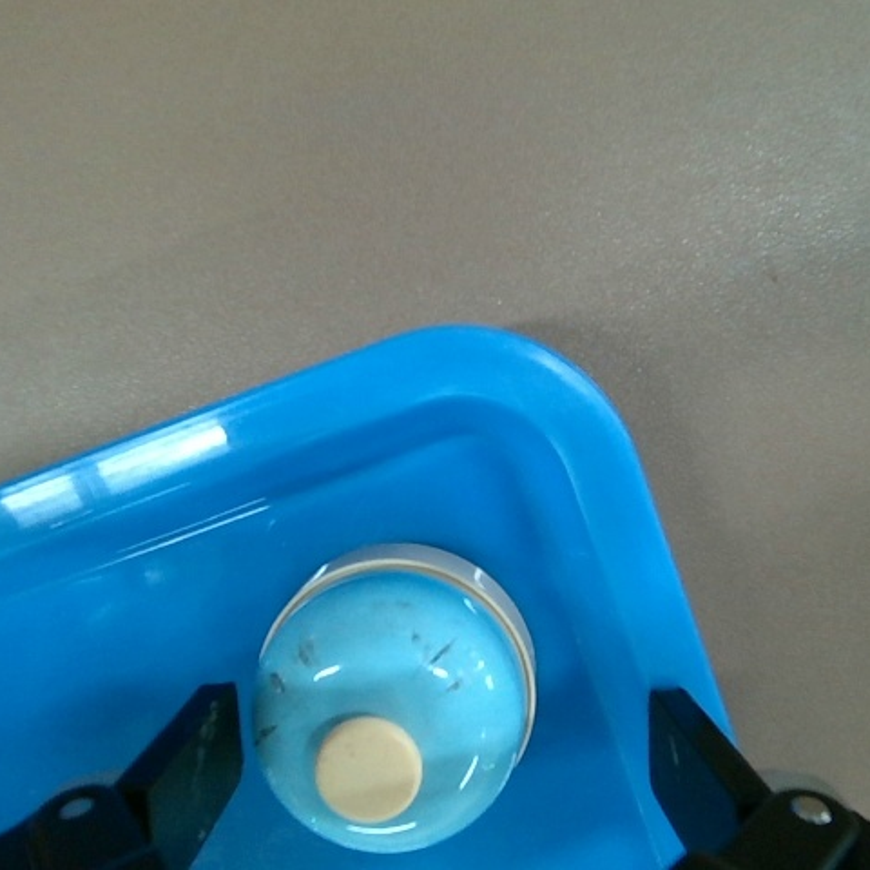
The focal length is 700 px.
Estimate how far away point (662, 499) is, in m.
0.166
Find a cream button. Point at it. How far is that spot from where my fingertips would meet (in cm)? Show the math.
Where the fingertips would meet: at (445, 693), depth ~ 16.4 cm
Cream button: at (368, 765), depth ~ 13.0 cm
Forward = object depth - fingertip depth = 13.0 - 16.4 = -3.4 cm
Right of the fingertips ~ -1.2 cm
Down from the fingertips ~ 0.2 cm
Straight-line distance = sqrt(forward**2 + right**2 + down**2) = sqrt((-3.4)**2 + (-1.2)**2 + 0.2**2) = 3.6 cm
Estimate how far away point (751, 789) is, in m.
0.106
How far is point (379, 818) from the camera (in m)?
0.131
